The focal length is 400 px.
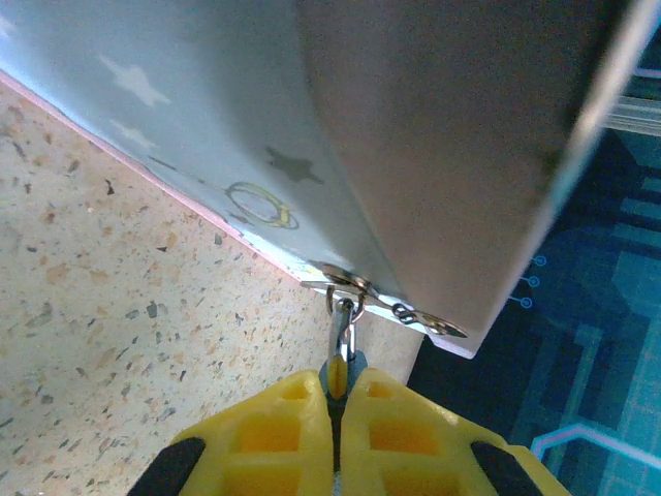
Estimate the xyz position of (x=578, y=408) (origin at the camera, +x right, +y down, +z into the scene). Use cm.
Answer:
(37.5, 24.3, 60.1)

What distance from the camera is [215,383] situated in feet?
0.450

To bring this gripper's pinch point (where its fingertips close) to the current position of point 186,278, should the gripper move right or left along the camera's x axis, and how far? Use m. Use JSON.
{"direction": "left", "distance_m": 0.040}

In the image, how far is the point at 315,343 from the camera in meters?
0.211

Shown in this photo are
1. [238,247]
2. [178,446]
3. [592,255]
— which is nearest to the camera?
[178,446]

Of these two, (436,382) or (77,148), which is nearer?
(77,148)

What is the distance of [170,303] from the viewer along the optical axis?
0.347 ft

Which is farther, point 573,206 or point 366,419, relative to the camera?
point 573,206

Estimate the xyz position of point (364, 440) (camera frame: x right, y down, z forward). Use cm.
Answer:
(0.5, 3.0, 6.2)

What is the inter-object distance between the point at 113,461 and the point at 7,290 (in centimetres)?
6.0

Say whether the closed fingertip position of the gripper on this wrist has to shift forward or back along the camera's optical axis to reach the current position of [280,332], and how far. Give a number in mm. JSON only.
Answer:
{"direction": "forward", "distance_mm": 77}

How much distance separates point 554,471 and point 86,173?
0.732 m

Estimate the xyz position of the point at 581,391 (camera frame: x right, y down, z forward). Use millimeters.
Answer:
(382, 218, 604)

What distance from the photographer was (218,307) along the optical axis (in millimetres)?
126

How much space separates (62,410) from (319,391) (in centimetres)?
5.7

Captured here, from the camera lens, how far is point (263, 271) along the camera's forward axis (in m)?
0.143

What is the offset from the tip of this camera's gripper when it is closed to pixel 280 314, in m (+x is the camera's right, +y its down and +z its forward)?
(-0.022, -0.007, 0.072)

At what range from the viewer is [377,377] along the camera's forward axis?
84mm

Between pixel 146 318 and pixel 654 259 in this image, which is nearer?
pixel 146 318

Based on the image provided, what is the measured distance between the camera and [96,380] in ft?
0.300

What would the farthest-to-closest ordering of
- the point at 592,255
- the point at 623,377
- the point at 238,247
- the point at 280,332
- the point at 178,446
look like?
the point at 592,255 > the point at 623,377 > the point at 280,332 > the point at 238,247 > the point at 178,446

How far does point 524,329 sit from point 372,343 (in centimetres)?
42.7

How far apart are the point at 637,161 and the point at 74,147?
80.0 cm

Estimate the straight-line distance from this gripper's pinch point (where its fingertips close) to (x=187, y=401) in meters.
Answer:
0.058

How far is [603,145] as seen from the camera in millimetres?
667

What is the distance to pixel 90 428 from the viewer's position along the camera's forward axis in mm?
94

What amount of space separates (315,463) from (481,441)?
0.085 ft
